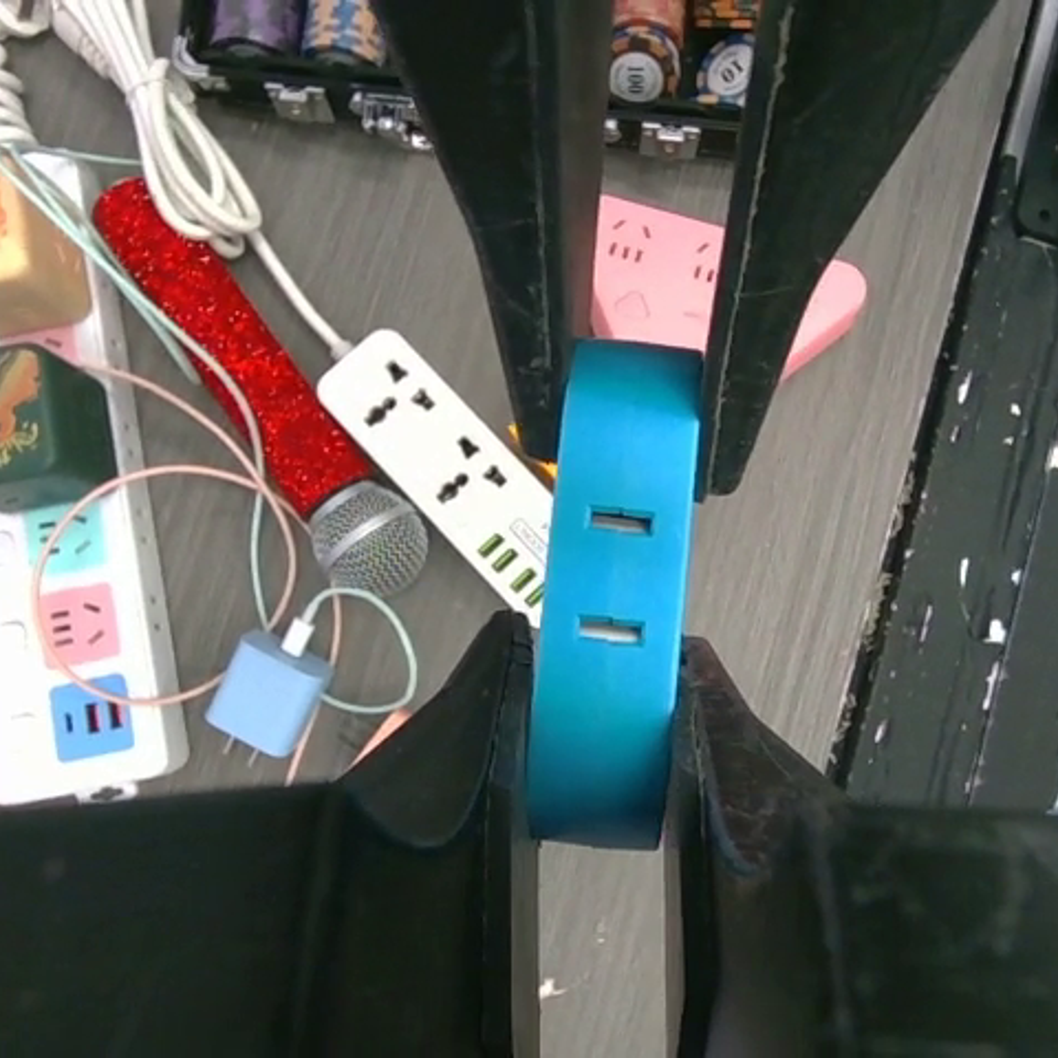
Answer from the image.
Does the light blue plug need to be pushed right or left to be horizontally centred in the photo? right
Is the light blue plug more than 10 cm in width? no
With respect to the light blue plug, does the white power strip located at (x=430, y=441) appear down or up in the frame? up
